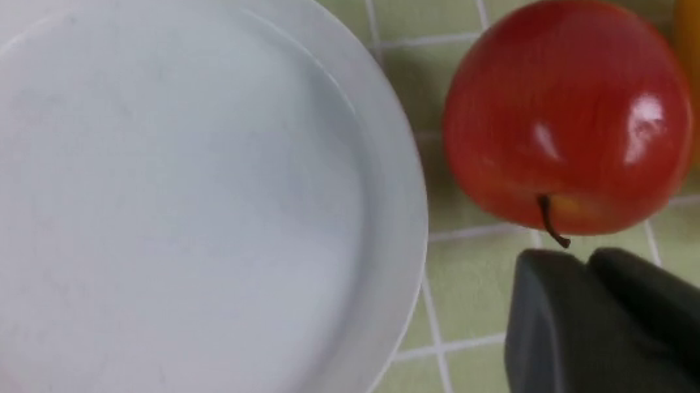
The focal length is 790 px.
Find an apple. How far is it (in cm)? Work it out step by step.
Location: (567, 119)
Opposite edges: (457, 69), (687, 167)
Size in pixels = √((687 − 457)² + (167 − 69)²) = 250 px
Real size ≈ 7.8 cm
Distance = focal length × real size / size in pixels = 790 × 7.8 / 250 = 24.6 cm
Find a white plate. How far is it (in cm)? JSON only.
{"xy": [146, 206], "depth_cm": 28.3}
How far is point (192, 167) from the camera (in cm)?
28.9
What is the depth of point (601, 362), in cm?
8.0
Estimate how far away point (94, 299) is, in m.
0.271
